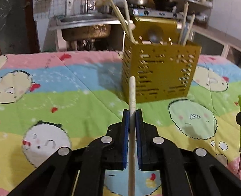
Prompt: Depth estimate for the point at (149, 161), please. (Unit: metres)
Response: 0.067

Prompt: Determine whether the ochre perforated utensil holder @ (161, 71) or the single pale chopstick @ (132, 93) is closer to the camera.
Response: single pale chopstick

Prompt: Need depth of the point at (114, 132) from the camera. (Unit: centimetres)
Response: 9.1

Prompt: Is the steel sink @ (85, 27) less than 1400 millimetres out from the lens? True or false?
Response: True

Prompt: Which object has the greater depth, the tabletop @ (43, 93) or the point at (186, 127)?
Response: tabletop @ (43, 93)

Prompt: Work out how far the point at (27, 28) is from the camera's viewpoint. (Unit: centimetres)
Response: 110.0

